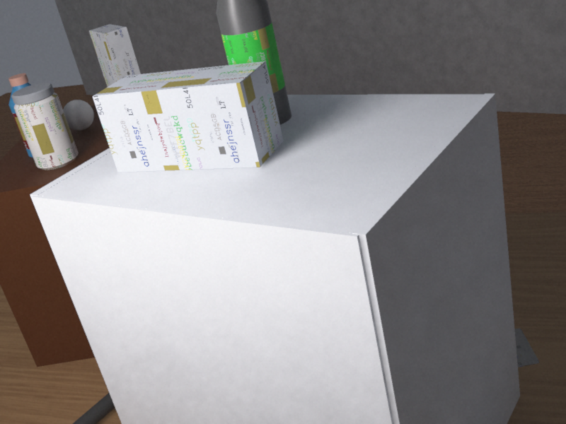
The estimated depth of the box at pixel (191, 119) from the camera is 0.764 m.
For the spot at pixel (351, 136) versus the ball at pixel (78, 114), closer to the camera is the spot at pixel (351, 136).
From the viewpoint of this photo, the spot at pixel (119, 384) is 0.926 m away.
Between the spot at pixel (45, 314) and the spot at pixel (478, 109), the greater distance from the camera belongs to the spot at pixel (45, 314).
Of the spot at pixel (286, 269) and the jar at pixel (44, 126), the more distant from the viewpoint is the jar at pixel (44, 126).
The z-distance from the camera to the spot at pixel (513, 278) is 1.250 m.
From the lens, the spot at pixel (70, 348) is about 1.291 m away.
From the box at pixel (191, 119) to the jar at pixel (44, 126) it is 0.496 m.
